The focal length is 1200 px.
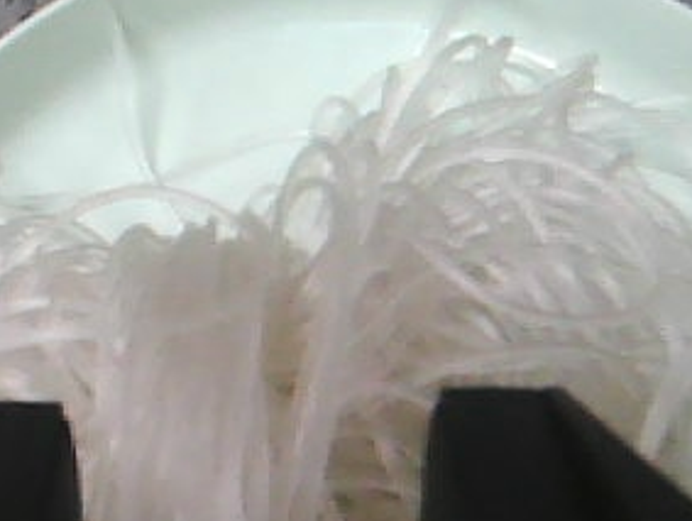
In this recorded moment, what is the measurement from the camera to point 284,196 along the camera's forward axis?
0.197 meters

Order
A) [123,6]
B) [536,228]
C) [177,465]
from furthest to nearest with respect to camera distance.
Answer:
[123,6]
[536,228]
[177,465]

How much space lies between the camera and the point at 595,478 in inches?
3.85

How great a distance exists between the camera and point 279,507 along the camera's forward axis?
140mm

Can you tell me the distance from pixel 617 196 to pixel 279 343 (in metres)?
0.063

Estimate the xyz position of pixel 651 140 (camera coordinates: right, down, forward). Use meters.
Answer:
(0.052, -0.021, 0.214)

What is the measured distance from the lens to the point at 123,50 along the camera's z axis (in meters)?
0.212

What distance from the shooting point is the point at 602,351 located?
17.4 centimetres

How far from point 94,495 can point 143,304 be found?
0.90 inches

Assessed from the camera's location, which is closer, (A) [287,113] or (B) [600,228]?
(B) [600,228]

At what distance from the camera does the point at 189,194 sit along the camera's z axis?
21.1 cm

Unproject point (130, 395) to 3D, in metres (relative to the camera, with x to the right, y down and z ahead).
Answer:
(-0.025, 0.016, 0.142)

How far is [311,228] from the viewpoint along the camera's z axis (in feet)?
0.530

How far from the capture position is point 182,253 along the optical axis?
0.489 ft

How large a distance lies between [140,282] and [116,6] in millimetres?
80

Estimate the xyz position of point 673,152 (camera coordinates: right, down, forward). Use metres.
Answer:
(0.056, -0.019, 0.214)

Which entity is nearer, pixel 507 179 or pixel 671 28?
pixel 507 179

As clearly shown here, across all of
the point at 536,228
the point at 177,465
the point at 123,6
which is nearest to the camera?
the point at 177,465

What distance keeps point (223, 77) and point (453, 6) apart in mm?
44

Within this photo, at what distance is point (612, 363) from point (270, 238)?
54 mm

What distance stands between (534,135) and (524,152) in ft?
0.034

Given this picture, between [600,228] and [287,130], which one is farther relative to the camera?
[287,130]

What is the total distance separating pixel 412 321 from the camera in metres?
0.160
